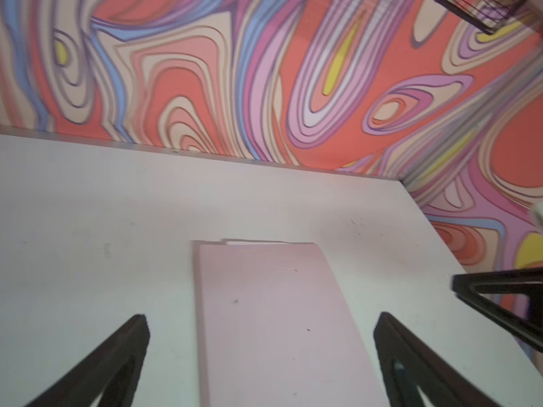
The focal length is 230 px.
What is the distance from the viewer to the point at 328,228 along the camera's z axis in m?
0.52

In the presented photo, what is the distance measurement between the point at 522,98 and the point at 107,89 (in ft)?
3.01

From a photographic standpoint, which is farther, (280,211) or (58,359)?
(280,211)

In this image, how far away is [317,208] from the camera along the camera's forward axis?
54.4 cm

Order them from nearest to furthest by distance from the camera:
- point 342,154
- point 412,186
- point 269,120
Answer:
point 269,120
point 342,154
point 412,186

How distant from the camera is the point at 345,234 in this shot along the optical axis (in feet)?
1.73

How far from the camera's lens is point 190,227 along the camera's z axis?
1.271 feet

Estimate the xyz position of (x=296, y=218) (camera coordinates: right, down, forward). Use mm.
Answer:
(53, 31, 498)

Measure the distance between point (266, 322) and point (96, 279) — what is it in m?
0.24

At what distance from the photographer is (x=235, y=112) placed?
0.48m

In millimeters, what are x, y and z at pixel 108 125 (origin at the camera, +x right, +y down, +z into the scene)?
(-321, -144, 427)

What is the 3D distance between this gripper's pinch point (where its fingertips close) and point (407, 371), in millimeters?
54

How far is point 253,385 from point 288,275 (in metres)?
0.16

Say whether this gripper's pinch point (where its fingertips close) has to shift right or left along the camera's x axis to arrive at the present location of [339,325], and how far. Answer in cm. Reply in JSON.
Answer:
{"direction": "right", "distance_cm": 11.7}

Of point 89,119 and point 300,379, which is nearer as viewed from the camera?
point 300,379

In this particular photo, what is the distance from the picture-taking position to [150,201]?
38.6cm

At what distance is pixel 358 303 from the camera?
42.7 cm

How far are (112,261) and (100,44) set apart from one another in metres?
0.32

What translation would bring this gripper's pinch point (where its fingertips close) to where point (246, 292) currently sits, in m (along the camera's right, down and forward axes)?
(-0.033, 0.081, 0.263)

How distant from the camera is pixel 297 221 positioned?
1.624 feet

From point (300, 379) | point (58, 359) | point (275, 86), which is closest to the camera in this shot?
point (58, 359)

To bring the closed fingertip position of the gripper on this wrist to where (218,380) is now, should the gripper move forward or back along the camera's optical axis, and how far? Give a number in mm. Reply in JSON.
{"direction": "forward", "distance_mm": 184}

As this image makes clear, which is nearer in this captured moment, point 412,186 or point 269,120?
point 269,120

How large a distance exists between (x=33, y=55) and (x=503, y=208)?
101.1 centimetres

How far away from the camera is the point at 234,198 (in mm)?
464

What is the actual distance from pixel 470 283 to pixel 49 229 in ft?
1.68

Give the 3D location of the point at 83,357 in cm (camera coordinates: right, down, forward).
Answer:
(-20.8, 15.9, 24.2)
